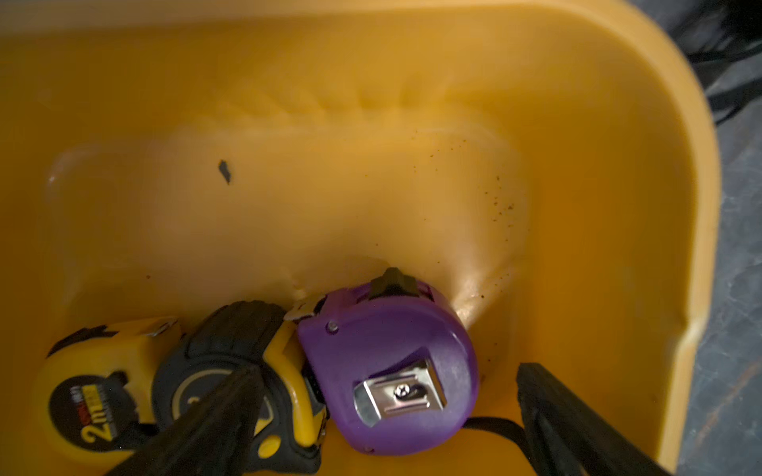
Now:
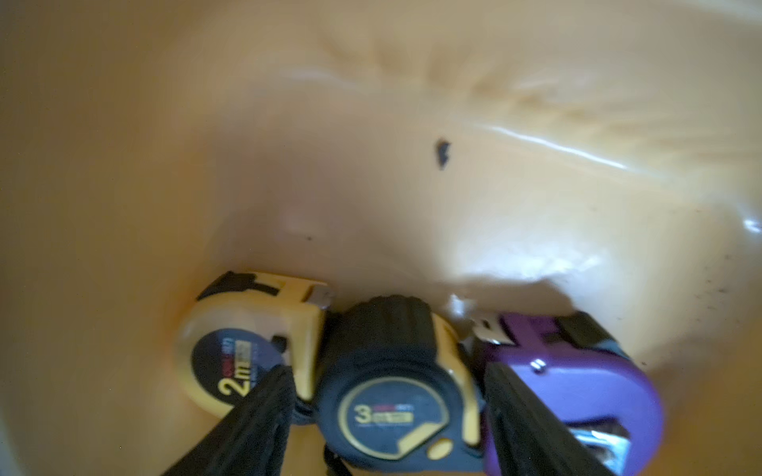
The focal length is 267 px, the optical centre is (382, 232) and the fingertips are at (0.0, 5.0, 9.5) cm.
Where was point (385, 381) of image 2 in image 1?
[199, 377]
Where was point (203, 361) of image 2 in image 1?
[61, 414]
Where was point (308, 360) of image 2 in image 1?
[148, 385]
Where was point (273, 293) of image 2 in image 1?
[111, 335]
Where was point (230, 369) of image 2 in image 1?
[87, 416]
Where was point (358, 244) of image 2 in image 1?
[191, 269]
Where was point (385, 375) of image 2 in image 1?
[197, 372]
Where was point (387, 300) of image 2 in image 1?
[222, 308]
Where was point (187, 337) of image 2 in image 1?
[41, 396]
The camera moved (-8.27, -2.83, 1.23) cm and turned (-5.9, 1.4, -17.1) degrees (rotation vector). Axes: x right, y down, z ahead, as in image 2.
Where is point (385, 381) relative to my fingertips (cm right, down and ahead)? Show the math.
Same point in image 1: (199, 377)
Lens distortion: small
Corrected for the turn = (199, 377) rotated by (5.9, -1.4, 17.1) degrees = (166, 287)
Shift in x = 166 - 385 = -219 px
Pixels from centre = 166 - 382 = -216 px
Depth = (focal length * move right - pixels from centre * move ahead) / shift = (267 * (-8.27) - (-216) * 1.23) / (-219) = (-2208.09 - (-265.68)) / (-219) = -1942.41 / (-219) = 8.9 cm
Right of the camera ≈ 0.1 cm
Down from the camera ≈ 4.6 cm
Offset = (right, down, depth) - fingertips = (0.1, 4.6, 8.9) - (0.0, 5.0, 9.5) = (0.1, -0.4, -0.6) cm
Between the fingers? yes
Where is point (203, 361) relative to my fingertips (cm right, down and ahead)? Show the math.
Same point in image 1: (61, 414)
Lens distortion: small
Corrected for the turn = (61, 414) rotated by (5.9, -1.4, 17.1) degrees = (24, 282)
Shift in x = 24 - 203 = -179 px
Pixels from centre = 24 - 382 = -358 px
Depth = (focal length * move right - pixels from centre * move ahead) / shift = (267 * (-8.27) - (-358) * 1.23) / (-179) = (-2208.09 - (-440.34)) / (-179) = -1767.75 / (-179) = 9.9 cm
Right of the camera ≈ -6.7 cm
Down from the camera ≈ 4.5 cm
Offset = (right, down, depth) - fingertips = (-6.7, 4.5, 9.9) - (0.0, 5.0, 9.5) = (-6.7, -0.5, 0.4) cm
Between the fingers? no
